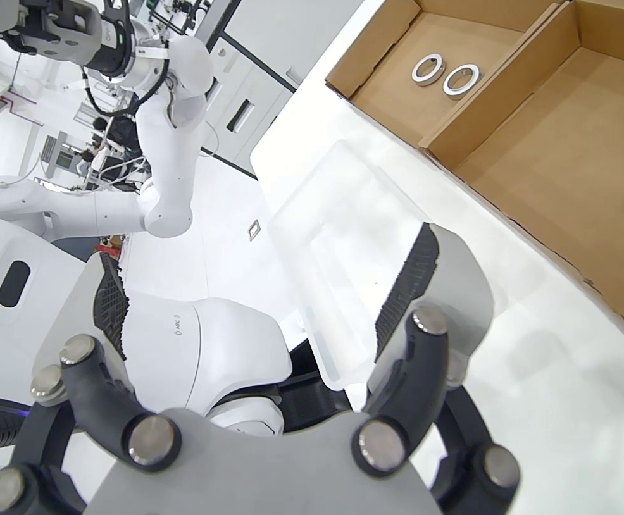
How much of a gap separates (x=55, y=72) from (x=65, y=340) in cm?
717.3

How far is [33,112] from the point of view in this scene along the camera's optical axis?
15.362 feet

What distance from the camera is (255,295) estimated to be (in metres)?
1.854

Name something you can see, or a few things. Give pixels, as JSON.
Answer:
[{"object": "rings", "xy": [451, 90]}]

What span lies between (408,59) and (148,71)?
1.484 ft

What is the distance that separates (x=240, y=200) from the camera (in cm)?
236.2

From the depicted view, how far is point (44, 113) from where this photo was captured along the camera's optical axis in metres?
4.739

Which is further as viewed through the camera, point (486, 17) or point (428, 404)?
point (486, 17)

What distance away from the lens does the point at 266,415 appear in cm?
48.8

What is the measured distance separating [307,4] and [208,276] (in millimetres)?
2057

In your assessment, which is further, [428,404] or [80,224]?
[80,224]

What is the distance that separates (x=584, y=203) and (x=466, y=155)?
14.3cm

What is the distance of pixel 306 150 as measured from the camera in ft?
2.293

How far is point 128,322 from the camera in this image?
1.374 feet

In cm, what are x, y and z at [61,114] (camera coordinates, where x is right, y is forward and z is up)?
(-476.6, 484.9, 268.8)

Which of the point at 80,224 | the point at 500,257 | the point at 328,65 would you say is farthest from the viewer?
the point at 328,65

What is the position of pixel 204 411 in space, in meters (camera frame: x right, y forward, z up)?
(-0.173, 0.466, -0.241)

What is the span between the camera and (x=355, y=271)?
49.5 cm
